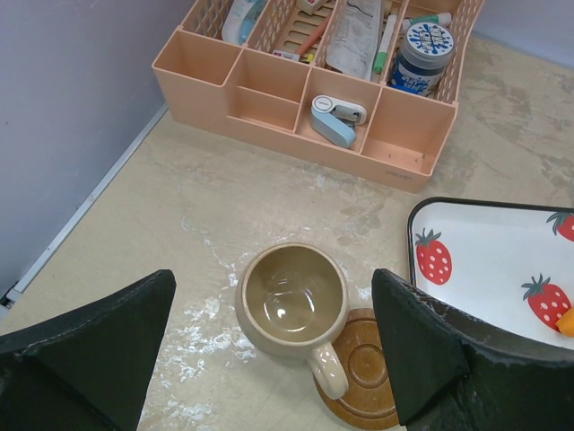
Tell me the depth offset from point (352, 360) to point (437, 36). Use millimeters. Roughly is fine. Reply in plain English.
by 89 mm
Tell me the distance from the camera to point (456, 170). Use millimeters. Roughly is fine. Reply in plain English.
Point (456, 170) sits about 442 mm away.
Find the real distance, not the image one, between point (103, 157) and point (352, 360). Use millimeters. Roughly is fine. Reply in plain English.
approx 385 mm
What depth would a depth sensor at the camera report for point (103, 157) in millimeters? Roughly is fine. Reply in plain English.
Maybe 444 mm.
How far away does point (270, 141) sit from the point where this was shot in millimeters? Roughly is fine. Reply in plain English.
I'd say 423 mm.
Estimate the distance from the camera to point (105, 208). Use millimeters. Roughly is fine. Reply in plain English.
398 mm or so.
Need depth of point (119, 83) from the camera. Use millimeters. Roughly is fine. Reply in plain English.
432 mm, roughly.
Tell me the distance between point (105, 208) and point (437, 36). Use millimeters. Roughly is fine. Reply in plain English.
I'd say 450 mm.
